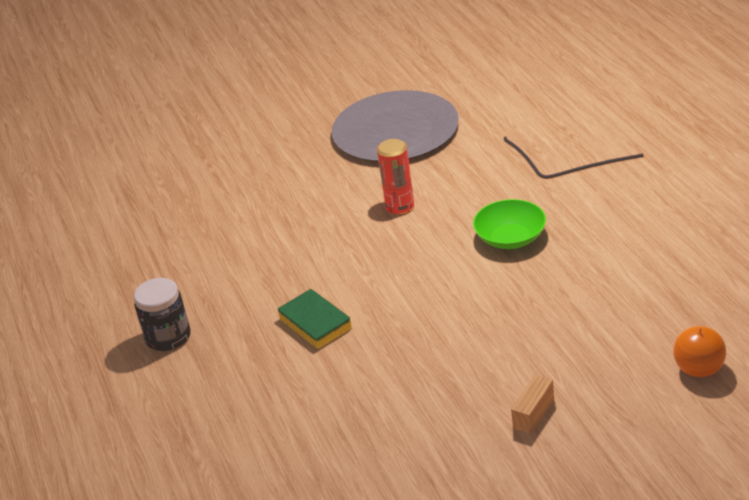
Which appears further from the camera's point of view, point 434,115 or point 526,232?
point 434,115

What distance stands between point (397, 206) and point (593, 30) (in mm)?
730

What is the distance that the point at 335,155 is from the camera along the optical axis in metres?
2.618

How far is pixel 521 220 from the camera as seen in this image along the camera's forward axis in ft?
7.758

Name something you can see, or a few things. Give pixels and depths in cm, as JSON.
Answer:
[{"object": "sponge", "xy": [314, 318], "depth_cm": 220.2}]

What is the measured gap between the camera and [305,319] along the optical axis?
86.68 inches

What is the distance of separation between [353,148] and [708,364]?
0.898 meters

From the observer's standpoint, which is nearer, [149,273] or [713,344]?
[713,344]

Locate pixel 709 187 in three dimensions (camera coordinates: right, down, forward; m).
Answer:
(0.591, -0.111, 2.386)

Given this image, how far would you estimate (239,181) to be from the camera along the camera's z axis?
2.588 m

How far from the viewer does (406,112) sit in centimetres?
269.8

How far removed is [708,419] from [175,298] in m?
0.851

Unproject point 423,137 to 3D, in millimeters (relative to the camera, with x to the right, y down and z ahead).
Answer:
(94, -217, 2619)

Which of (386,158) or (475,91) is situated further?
(475,91)

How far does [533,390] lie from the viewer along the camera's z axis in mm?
1987

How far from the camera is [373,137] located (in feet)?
8.668

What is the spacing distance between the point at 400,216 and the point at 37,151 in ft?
2.688

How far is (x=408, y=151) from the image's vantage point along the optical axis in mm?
2578
